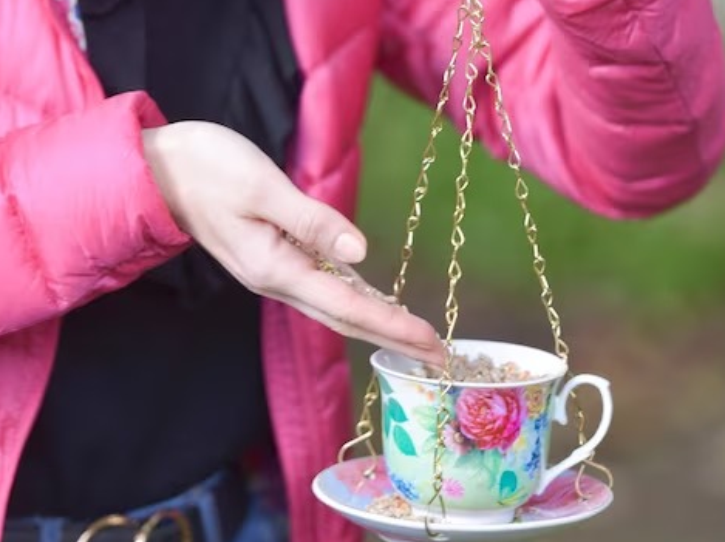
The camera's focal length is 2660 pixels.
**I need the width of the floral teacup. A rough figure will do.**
Approximately 9 centimeters.

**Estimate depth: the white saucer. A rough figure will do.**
The camera is 127 centimeters from the white saucer.

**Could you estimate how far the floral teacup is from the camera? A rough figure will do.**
The depth is 131 centimeters.

